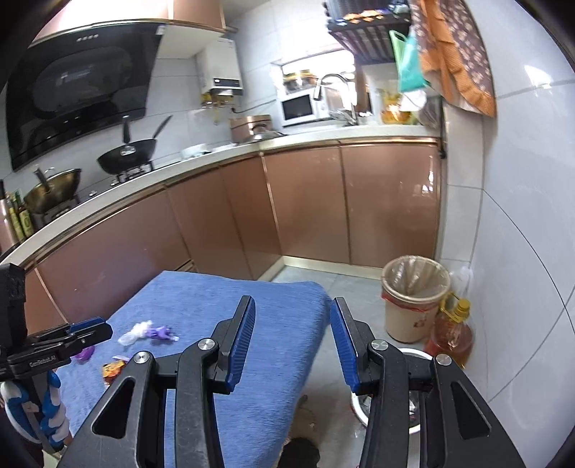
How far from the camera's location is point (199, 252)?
0.887 m

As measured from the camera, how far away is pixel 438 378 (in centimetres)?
5.4

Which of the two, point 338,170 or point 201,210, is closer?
point 201,210

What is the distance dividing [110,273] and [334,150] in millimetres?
1035

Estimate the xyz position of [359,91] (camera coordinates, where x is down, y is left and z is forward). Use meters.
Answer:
(-0.997, -0.436, 1.148)

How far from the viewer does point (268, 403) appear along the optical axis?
0.876ft

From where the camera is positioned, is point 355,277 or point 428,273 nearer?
point 428,273

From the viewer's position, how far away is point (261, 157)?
1.154 metres

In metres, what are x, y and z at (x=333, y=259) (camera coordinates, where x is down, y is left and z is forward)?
(0.080, -0.234, 1.249)

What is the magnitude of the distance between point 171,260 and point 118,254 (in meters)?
0.227

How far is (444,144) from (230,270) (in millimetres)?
1062

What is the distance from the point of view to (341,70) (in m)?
1.210

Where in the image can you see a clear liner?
[415,299]

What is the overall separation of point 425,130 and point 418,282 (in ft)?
2.041

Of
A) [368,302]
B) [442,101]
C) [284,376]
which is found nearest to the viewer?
[284,376]

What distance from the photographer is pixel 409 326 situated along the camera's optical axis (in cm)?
70.6

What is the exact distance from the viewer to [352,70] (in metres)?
1.170

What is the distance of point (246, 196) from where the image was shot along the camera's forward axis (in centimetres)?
109.8
